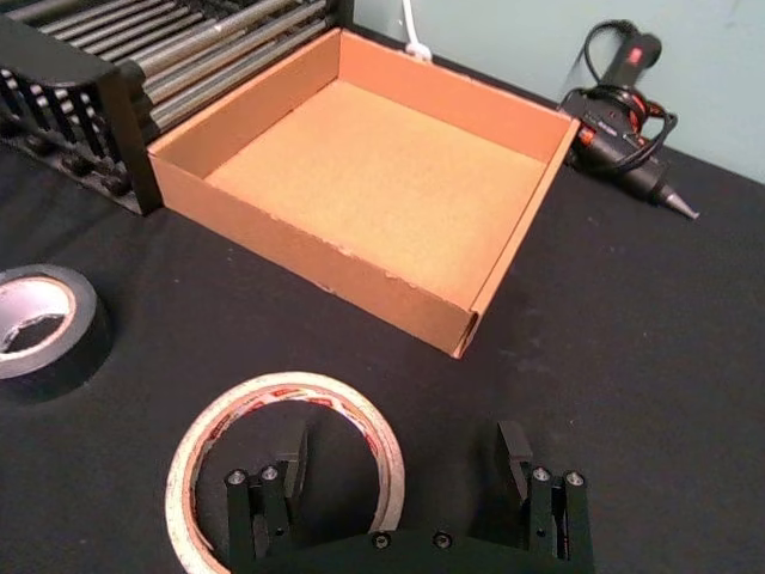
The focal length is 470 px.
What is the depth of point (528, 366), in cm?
24.2
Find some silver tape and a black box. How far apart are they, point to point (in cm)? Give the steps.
Silver tape: pixel (84, 342), depth ~ 20.0 cm
Black box: pixel (72, 84), depth ~ 20.1 cm
Difference in the image plane ~ 11.1 cm
Depth difference = 20.1 - 20.0 = 0.1 cm
Total distance = sqrt(difference in the image plane**2 + depth difference**2) = sqrt(11.1**2 + 0.1**2) = 11.1 cm
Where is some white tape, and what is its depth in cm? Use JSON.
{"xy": [282, 389], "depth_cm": 21.5}
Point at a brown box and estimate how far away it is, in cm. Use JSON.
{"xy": [299, 246], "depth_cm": 24.1}
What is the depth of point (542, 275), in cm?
28.3
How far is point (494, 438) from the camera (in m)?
0.22
